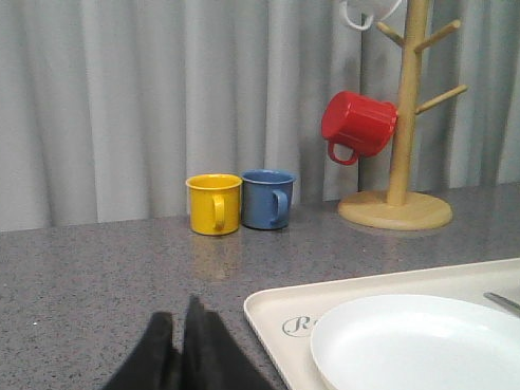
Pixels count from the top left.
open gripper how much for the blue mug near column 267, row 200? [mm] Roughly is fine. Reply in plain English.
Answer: For the blue mug near column 267, row 200, the width is 67 mm.
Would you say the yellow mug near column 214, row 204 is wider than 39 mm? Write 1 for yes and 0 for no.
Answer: 1
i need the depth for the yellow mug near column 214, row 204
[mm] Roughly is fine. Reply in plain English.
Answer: The camera sees the yellow mug near column 214, row 204 at a depth of 667 mm.
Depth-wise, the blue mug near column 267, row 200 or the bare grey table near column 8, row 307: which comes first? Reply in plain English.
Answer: The blue mug near column 267, row 200 and the bare grey table near column 8, row 307 differ in depth, and the closer of them is the bare grey table.
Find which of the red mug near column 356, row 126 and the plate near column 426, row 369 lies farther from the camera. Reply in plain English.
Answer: In terms of distance to the camera, between the red mug near column 356, row 126 and the plate near column 426, row 369 the larger belongs to the red mug.
